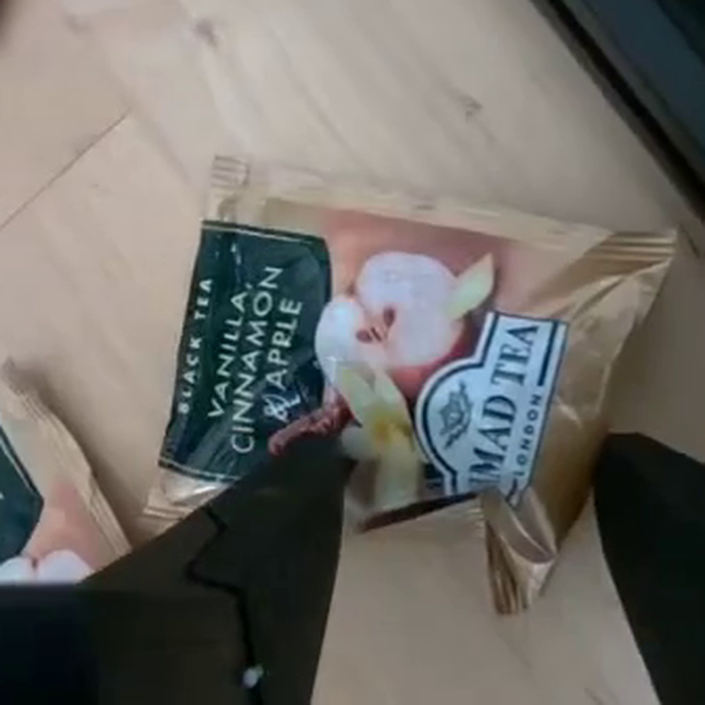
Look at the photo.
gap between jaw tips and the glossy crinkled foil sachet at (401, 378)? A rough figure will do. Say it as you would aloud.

one inch

